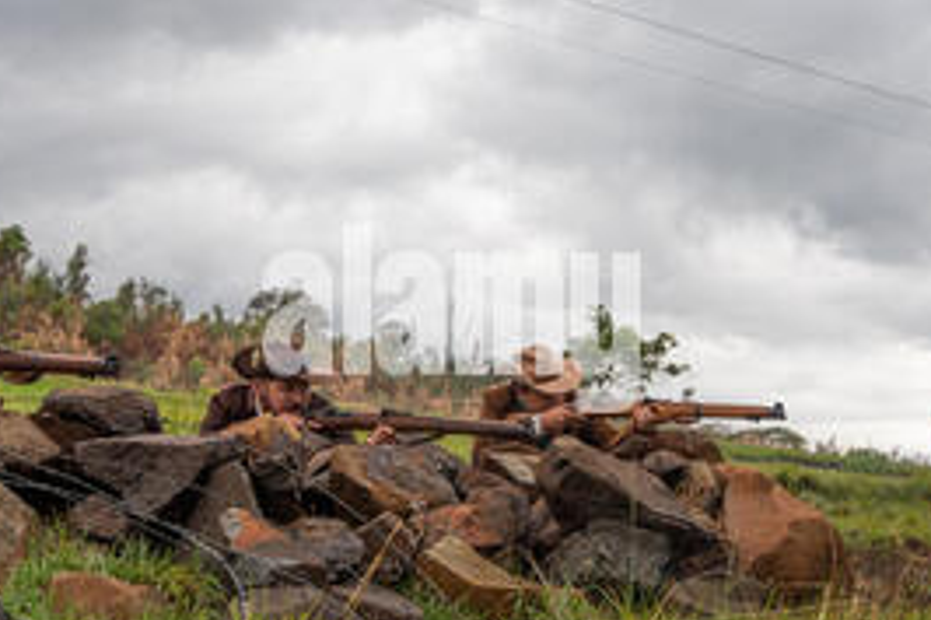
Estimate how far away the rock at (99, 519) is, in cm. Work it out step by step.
Opposite edges: (66, 519), (132, 520)
Real size ≈ 37.0 cm
Apparent size = √((132 − 66)² + (520 − 519)²) = 66 px
Focal length ≈ 960 px
Depth = focal length × real size ÷ apparent size = 960 × 37.0 ÷ 66 = 538.2 cm
